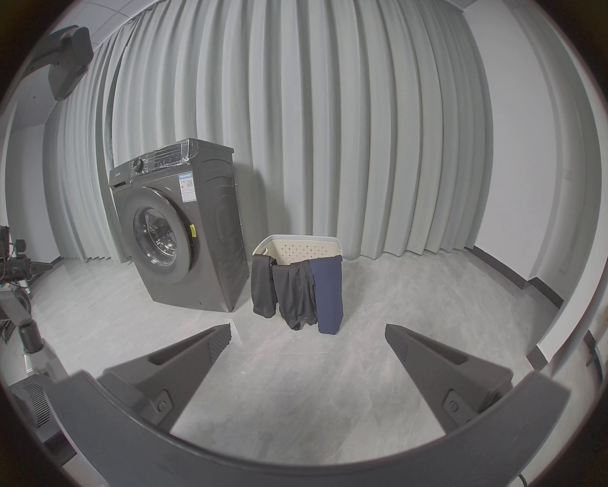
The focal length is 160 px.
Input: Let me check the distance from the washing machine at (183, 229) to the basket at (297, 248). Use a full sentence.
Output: The washing machine at (183, 229) and the basket at (297, 248) are 55.8 cm apart.
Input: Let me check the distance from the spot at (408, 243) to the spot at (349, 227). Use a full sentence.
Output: The spot at (408, 243) and the spot at (349, 227) are 62.6 cm apart.
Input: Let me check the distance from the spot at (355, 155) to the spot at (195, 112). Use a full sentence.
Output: The spot at (355, 155) and the spot at (195, 112) are 119.7 cm apart.
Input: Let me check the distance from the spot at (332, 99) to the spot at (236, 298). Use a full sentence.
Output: The spot at (332, 99) and the spot at (236, 298) are 135.5 cm apart.
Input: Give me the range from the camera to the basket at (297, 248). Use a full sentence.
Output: Relative to the camera, the basket at (297, 248) sits at a depth of 89.3 cm.
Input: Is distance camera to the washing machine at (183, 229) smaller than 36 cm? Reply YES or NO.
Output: NO.
